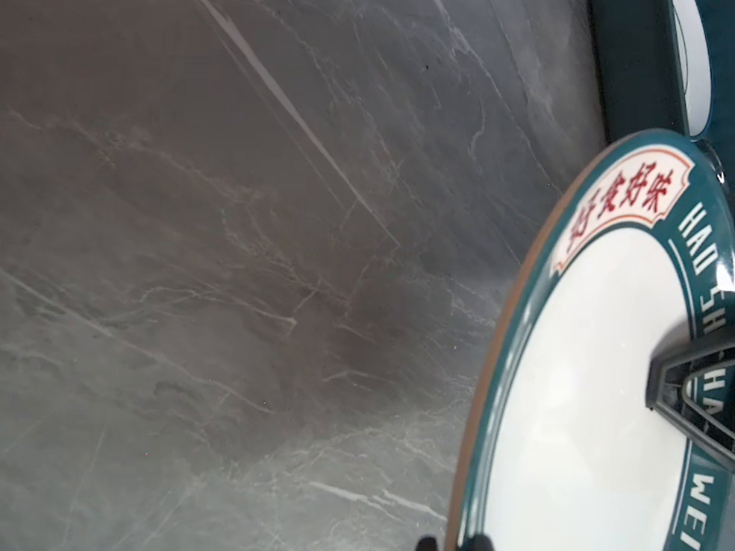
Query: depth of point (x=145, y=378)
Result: ~19.4 cm.
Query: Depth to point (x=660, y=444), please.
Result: ~17.4 cm.
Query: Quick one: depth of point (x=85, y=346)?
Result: ~18.5 cm.
